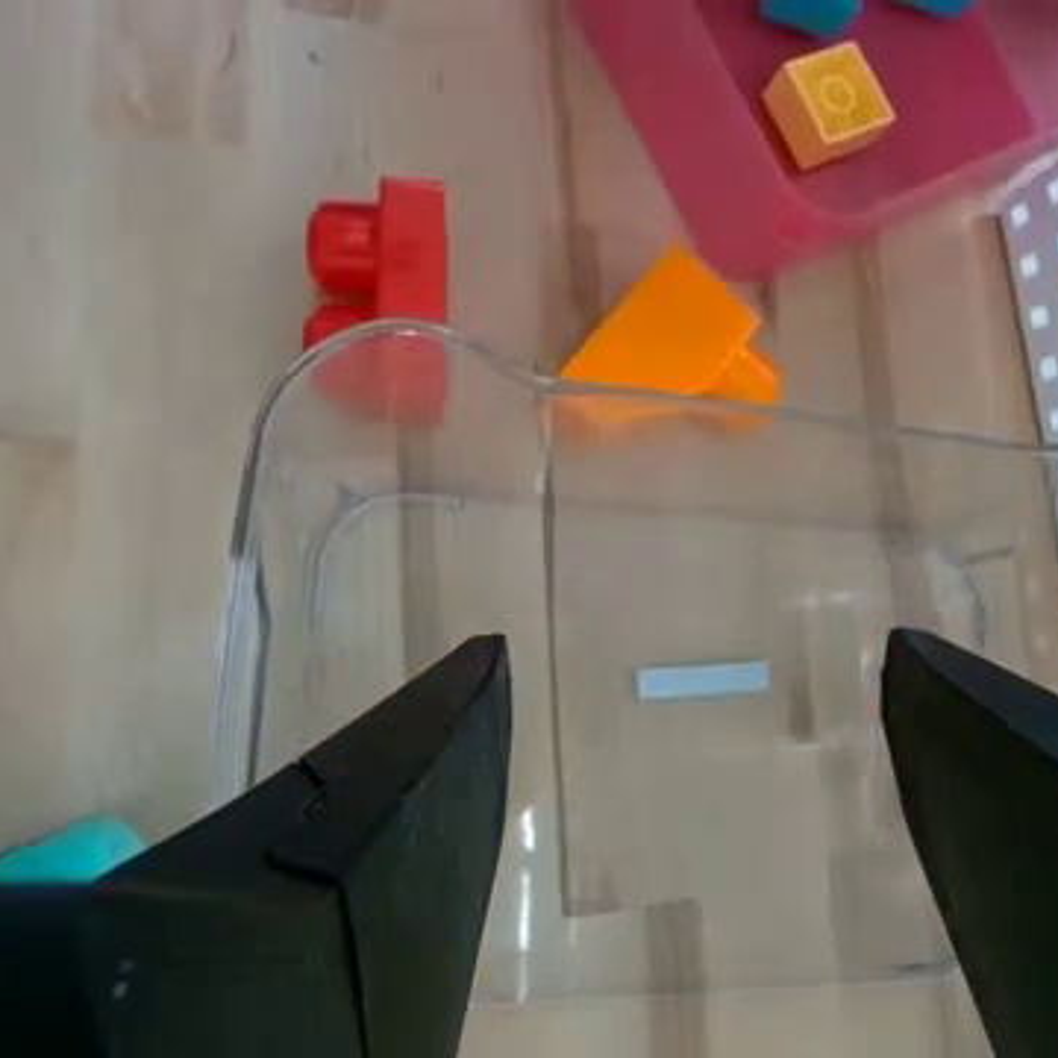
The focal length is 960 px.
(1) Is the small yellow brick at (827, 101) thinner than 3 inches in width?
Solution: Yes.
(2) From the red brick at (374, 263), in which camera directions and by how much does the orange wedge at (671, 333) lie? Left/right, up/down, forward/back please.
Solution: 3.3 inches to the right, 0.6 inches down, 0.9 inches forward.
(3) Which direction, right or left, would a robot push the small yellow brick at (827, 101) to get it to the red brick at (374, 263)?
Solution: Left.
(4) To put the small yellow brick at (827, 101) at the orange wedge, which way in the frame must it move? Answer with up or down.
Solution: Down.
